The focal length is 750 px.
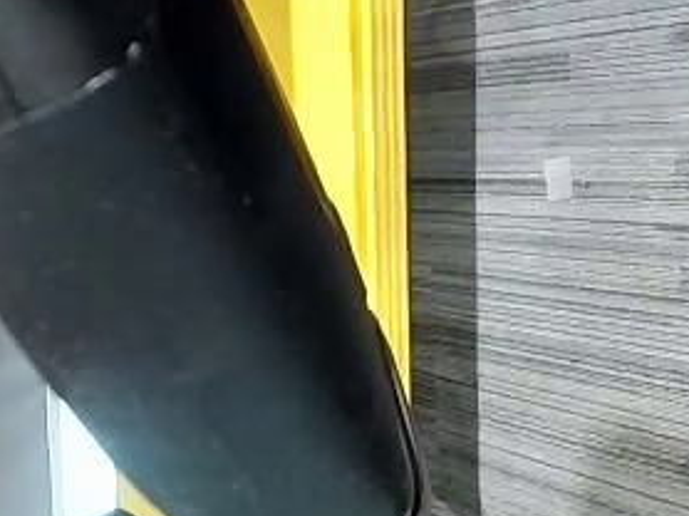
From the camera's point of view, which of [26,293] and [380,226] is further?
[380,226]

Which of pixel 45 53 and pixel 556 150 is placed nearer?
pixel 45 53

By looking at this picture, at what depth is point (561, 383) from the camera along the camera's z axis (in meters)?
0.765

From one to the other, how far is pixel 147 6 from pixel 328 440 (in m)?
0.047

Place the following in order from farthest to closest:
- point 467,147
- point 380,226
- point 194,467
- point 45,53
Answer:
point 467,147, point 380,226, point 194,467, point 45,53

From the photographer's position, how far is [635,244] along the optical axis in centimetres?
68.9

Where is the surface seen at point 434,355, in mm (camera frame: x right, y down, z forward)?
(99, 105, 864)

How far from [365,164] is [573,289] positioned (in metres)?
0.249

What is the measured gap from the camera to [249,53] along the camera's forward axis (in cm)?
6.2

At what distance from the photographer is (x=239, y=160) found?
63mm

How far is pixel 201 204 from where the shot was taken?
6.2cm

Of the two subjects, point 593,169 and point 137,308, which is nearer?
point 137,308

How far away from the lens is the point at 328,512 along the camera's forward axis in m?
0.084

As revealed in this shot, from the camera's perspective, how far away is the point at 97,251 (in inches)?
2.39

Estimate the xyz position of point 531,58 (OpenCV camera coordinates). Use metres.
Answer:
(0.182, -0.196, 0.717)

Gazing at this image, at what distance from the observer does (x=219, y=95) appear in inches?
2.34

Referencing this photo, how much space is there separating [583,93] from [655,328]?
0.723ft

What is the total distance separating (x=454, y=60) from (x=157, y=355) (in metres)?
0.753

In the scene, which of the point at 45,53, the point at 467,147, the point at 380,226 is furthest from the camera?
the point at 467,147

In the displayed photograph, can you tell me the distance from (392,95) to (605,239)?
243 millimetres

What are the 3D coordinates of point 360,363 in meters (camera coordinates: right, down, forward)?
(0.001, 0.011, 0.080)

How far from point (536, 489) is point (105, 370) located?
79.6 centimetres

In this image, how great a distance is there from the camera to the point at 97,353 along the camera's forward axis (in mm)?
67
